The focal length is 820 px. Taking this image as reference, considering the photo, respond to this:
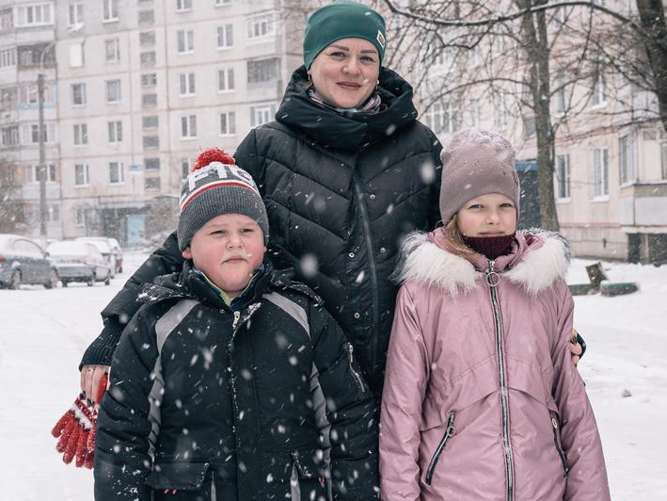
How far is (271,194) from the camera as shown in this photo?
293 cm

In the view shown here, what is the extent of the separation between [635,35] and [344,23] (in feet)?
41.4

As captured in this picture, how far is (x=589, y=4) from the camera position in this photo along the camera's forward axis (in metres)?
11.7

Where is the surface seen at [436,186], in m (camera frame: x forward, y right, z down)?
(2.98, 0.37, -0.23)

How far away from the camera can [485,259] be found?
2699mm

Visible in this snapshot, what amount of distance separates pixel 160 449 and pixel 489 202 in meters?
1.31

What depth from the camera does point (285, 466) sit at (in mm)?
2489

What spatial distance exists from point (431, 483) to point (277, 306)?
728mm

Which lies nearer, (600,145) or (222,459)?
(222,459)

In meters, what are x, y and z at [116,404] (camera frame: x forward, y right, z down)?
(2.45, -0.64, 0.45)

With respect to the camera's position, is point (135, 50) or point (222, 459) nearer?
point (222, 459)

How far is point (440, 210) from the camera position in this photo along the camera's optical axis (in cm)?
281

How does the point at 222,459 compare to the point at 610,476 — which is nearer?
the point at 222,459

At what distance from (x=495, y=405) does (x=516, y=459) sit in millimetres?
170

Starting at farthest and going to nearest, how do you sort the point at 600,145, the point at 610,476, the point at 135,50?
the point at 135,50, the point at 600,145, the point at 610,476

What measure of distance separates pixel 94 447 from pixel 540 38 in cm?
1636

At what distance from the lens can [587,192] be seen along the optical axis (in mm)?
28617

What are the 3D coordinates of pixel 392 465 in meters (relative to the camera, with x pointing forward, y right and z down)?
(2.50, 0.18, 0.65)

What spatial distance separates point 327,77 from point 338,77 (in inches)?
1.5

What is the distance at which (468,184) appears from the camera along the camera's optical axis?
270 cm

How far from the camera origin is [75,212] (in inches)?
2311

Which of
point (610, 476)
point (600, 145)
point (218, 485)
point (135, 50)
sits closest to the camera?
point (218, 485)

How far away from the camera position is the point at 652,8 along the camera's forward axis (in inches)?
496
